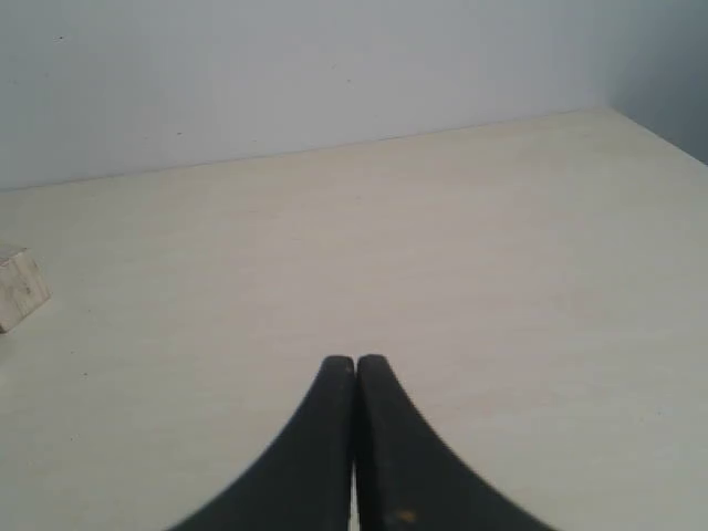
What's the z-distance of the pale wall at (333, 77) from the camera? No need to be exact. Answer 'n/a' if you can't see it.
Answer:
62 centimetres
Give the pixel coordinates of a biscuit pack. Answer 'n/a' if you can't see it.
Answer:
n/a
Please determine whether the spot at (50, 279) is closer to the camera than the spot at (162, 218). Yes or no?
Answer:
Yes
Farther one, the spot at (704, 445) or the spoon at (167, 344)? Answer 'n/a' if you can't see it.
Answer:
n/a
